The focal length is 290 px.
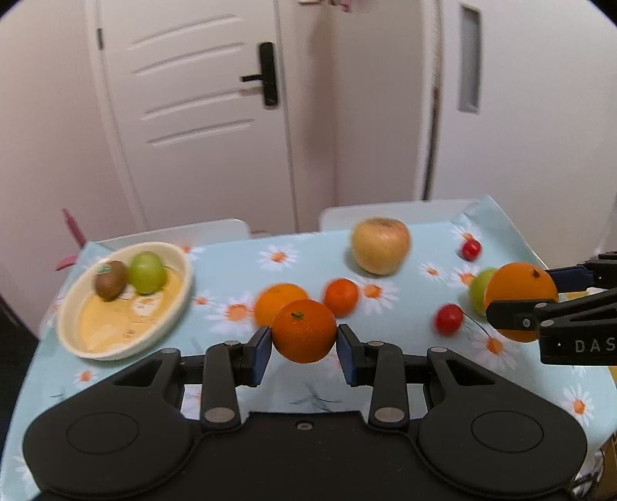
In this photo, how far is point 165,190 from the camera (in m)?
1.225

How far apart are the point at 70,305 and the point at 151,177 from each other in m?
1.078

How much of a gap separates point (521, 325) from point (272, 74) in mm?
1168

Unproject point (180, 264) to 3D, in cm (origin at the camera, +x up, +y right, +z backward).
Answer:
(0.3, -16.0, -34.7)

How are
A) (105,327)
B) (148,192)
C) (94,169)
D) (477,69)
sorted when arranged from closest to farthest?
(105,327)
(477,69)
(94,169)
(148,192)

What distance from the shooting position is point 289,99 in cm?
103.6

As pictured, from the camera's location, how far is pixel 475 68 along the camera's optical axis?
1.077ft

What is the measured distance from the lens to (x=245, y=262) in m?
0.380

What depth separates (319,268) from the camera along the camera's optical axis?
363mm

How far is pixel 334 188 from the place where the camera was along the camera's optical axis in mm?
1322

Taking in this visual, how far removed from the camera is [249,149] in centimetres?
116.0

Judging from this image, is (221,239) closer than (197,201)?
Yes

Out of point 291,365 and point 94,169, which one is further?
point 94,169

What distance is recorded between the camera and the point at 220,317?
30.9 centimetres

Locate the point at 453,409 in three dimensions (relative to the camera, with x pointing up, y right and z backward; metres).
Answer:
(-0.035, 0.037, -0.058)

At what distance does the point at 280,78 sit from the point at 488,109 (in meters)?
0.880

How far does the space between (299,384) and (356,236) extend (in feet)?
0.578

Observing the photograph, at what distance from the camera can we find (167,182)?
1.200 meters

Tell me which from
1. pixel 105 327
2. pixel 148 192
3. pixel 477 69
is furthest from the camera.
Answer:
pixel 148 192

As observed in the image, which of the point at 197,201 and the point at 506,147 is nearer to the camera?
the point at 506,147

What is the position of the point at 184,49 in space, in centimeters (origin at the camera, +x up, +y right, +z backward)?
(87.8, -48.5, -83.6)

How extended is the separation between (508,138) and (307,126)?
877 millimetres

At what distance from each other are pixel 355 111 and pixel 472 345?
737 millimetres
